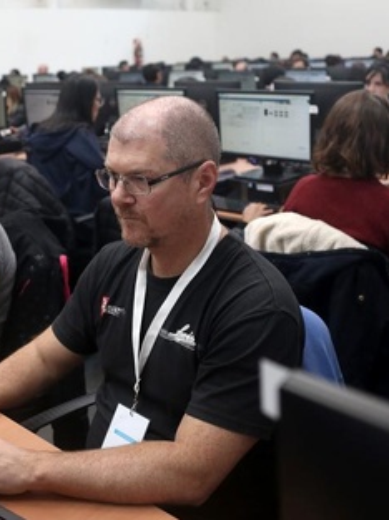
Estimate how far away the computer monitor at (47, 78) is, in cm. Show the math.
Opposite edges: (32, 78), (58, 78)
Real size ≈ 34.3 cm
Apparent size = 58 - 32 = 26 px
Focal length ≈ 730 px
Depth = focal length · real size / apparent size = 730 · 34.3 / 26 = 963.0 cm
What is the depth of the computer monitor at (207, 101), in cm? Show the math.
Opposite edges: (174, 84), (240, 84)
Real size ≈ 37.4 cm
Apparent size = 240 - 174 = 66 px
Depth = focal length · real size / apparent size = 730 · 37.4 / 66 = 413.7 cm
